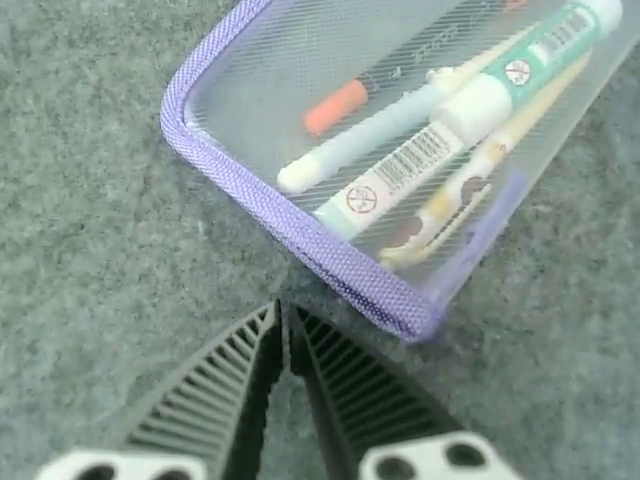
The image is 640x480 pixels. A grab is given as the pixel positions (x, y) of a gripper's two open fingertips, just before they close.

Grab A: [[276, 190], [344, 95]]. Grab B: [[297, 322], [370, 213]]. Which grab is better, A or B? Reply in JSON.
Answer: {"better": "B", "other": "finger_hits_object"}

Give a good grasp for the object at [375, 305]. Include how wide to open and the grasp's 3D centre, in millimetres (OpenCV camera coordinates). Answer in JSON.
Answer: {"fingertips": [[246, 255], [315, 185]], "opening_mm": 35, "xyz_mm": [-13, -7, 158]}

